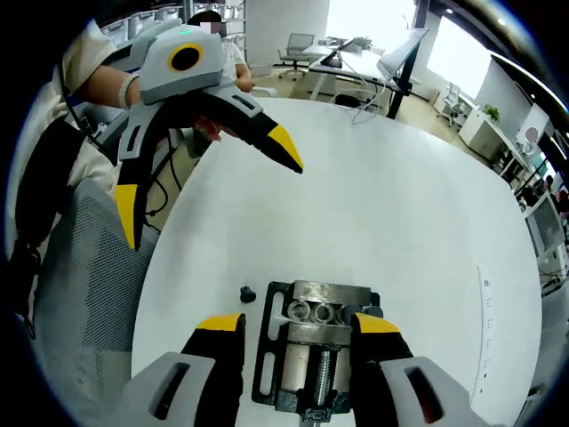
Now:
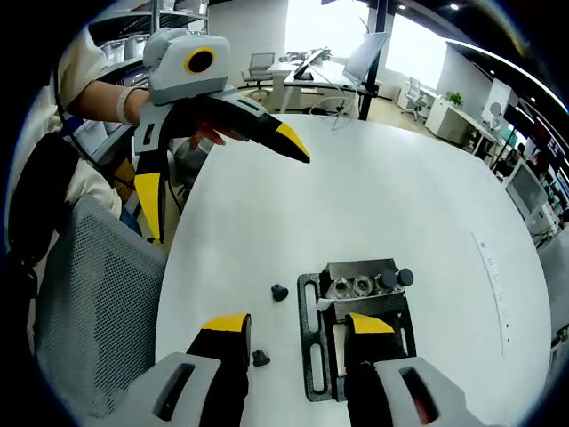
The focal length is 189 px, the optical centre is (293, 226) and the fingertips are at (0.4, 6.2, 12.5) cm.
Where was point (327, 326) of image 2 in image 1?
[282, 340]
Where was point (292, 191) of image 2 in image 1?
[288, 190]
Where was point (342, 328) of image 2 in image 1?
[295, 347]
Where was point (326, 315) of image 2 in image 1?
[285, 329]
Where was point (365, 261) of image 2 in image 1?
[336, 286]
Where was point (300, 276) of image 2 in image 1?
[271, 282]
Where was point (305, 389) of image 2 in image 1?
[252, 390]
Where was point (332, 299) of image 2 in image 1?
[289, 319]
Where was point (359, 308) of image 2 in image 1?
[316, 333]
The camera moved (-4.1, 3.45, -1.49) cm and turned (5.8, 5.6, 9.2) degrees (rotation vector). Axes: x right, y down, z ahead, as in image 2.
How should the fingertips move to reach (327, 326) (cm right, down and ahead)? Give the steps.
Match in image 1: (282, 340)
Lens distortion: too large to triangulate
Estimated depth ≈ 17.8 cm
Right of the camera ≈ 3.6 cm
Down from the camera ≈ 10.5 cm
From the fingertips = (right, down, depth) − fingertips = (3.6, 10.5, 17.8) − (0.4, 6.2, 12.5) = (3.2, 4.3, 5.3) cm
If I closed now, would that point be between the fingertips? no
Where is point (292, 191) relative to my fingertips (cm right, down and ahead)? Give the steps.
Match in image 1: (288, 190)
Lens distortion: small
With the camera's turn undone = (288, 190) rotated by (-5.8, -5.6, -9.2) degrees = (266, 212)
Disparity in x = 266 − 292 = -26 px
Pixels from centre = 266 − 293 = -27 px
Depth = (focal length × move right − pixels from centre × move ahead) ÷ disparity = (189 × (-4.1) − (-27) × (-1.49)) ÷ (-26) = (-774.9 − 40.23) ÷ (-26) = -815.13 ÷ (-26) = 31.4 cm
Right of the camera = (x − centre x) × depth ÷ focal length = (292 − 293) × 31.4 ÷ 189 = -0.2 cm
Down from the camera = (y − centre y) × depth ÷ focal length = (191 − 226) × 31.4 ÷ 189 = -5.8 cm
From the fingertips = (right, down, depth) − fingertips = (-0.2, -5.8, 31.4) − (0.4, 6.2, 12.5) = (-0.6, -12.0, 18.9) cm
If I closed now, would that point be between the fingertips? no
